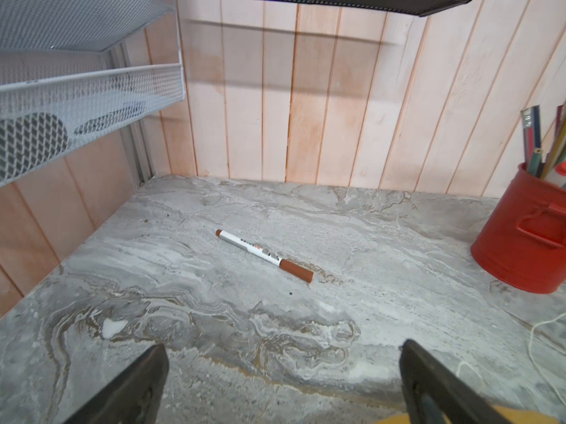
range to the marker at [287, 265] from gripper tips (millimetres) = 182
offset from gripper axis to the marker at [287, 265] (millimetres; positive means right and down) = 5, 85
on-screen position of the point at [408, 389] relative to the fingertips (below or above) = below
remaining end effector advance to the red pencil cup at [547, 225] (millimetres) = 150
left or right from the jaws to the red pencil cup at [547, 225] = right
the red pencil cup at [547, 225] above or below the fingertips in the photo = above
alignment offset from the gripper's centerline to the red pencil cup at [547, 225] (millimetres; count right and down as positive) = 270, 29
